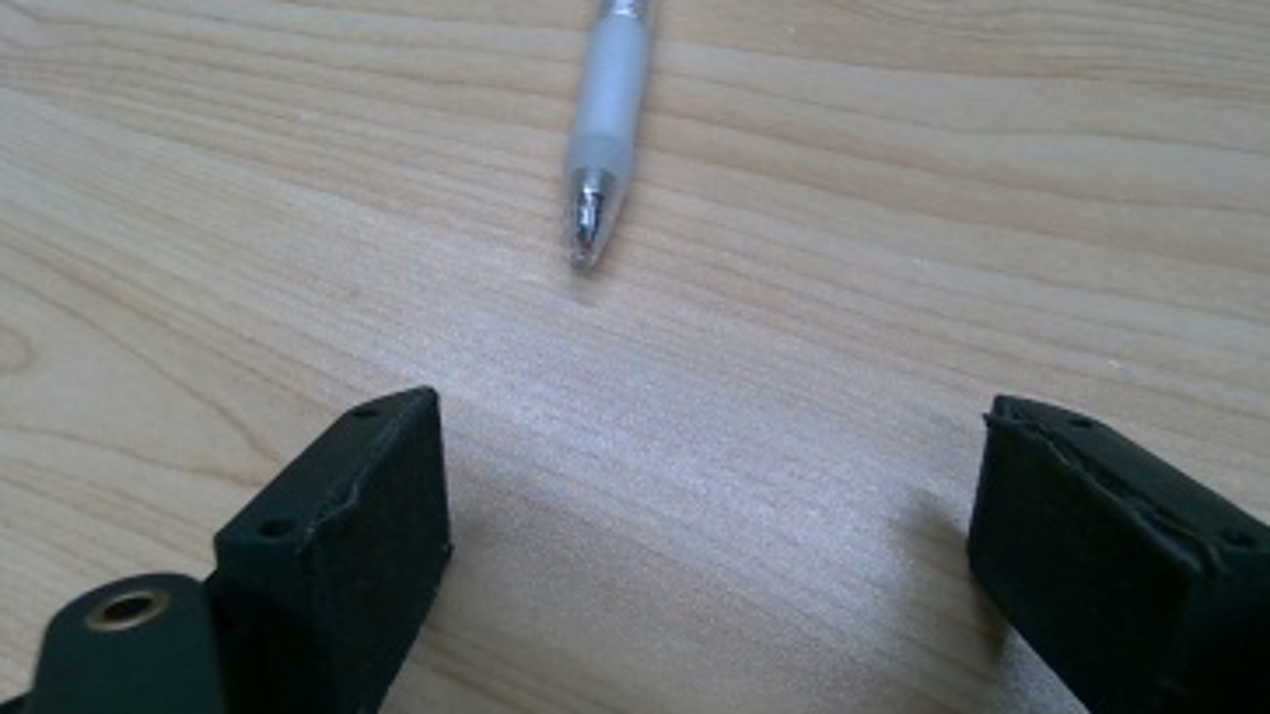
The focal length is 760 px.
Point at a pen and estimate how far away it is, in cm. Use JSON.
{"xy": [603, 155], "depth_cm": 12.7}
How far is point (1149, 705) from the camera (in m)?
0.066
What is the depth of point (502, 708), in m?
0.096
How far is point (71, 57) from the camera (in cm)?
15.1
